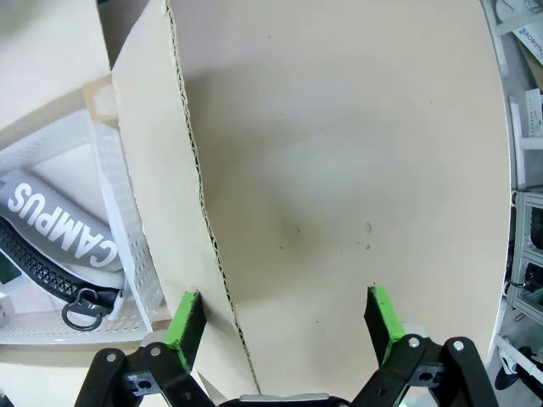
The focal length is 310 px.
Could you estimate how far the spot at <293, 322> is from the camera? Tell me briefly.
The spot at <293, 322> sits about 34.0 cm away.
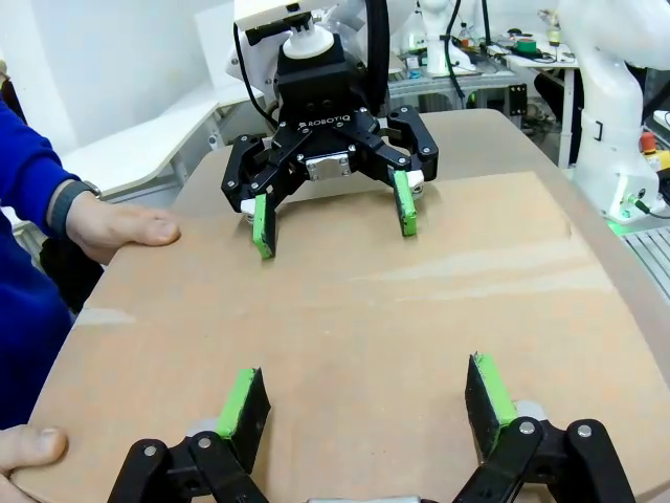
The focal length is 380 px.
Could you estimate how far the spot at <476, 242> is from the camera? Tell me briefly.
The spot at <476, 242> sits about 22.0 cm away.
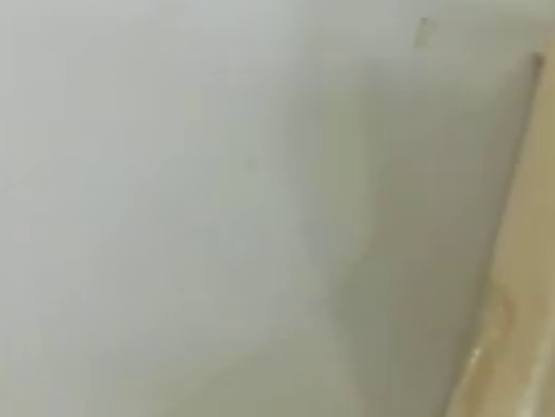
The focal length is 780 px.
Could you estimate how far the spot at <355, 27> is from the camera? Tell me briefly.
The spot at <355, 27> sits about 29.9 cm away.
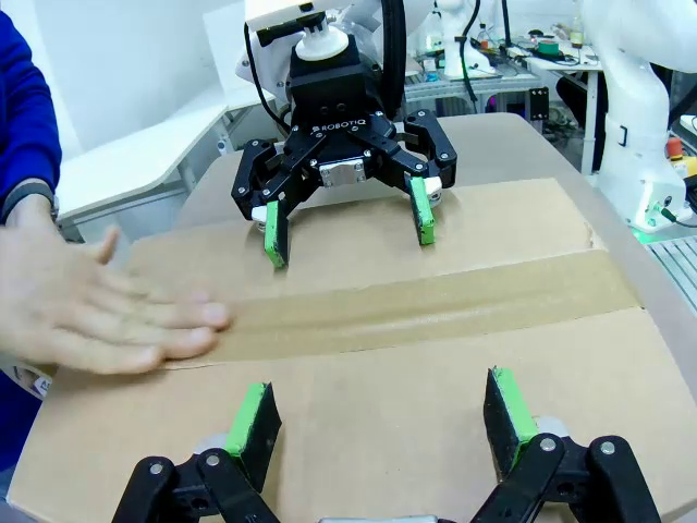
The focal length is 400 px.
Could you estimate how far the spot at <320, 394> is from the camera? Tell me briefly.
The spot at <320, 394> sits about 15.9 cm away.
